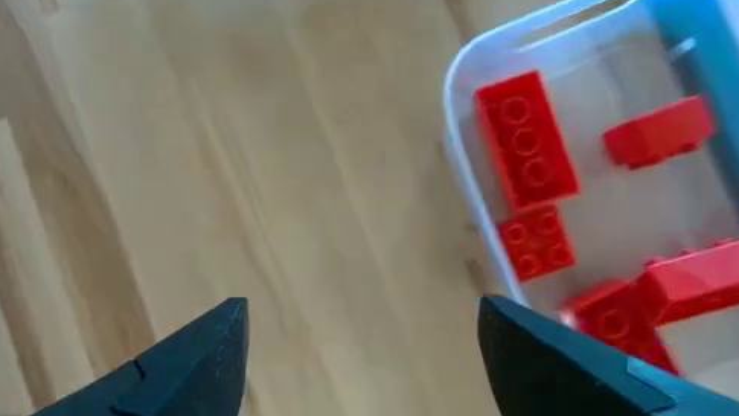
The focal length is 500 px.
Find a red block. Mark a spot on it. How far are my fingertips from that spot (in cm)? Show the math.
Where the fingertips would meet: pixel (369, 317), depth ≈ 10.9 cm
Red block: pixel (523, 137), depth ≈ 24.1 cm
Forward = object depth - fingertip depth = 24.1 - 10.9 = 13.2 cm
Right of the fingertips ≈ 8.8 cm
Down from the fingertips ≈ -6.5 cm
Distance = sqrt(forward^2 + right^2 + down^2) = sqrt(13.2^2 + 8.8^2 + (-6.5)^2) = 17.1 cm
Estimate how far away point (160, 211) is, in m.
0.283
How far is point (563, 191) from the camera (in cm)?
23.7
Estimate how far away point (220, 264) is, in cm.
27.9
